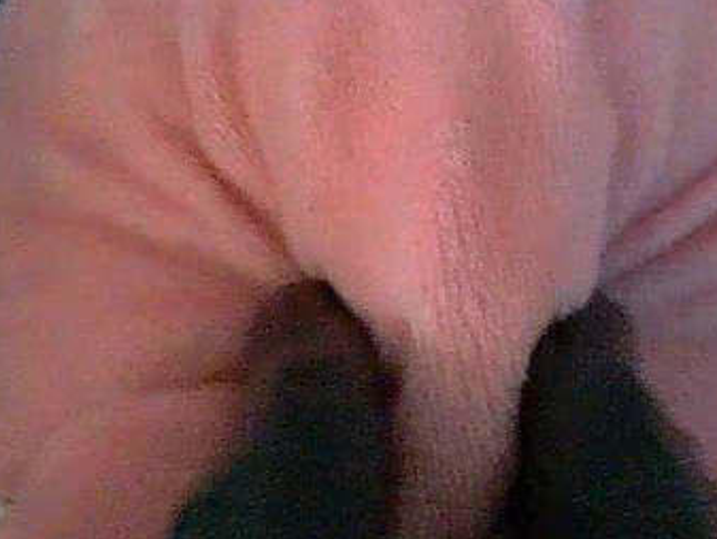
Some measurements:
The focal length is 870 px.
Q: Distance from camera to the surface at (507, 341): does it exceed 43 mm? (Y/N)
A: Y
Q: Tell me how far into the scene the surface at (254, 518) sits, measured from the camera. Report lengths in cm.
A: 6.3 cm
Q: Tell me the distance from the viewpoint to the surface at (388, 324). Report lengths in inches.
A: 3.0 in
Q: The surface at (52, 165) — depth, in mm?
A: 122 mm
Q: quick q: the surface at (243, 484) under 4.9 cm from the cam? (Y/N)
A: N
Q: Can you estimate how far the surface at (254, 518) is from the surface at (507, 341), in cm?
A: 2.6 cm
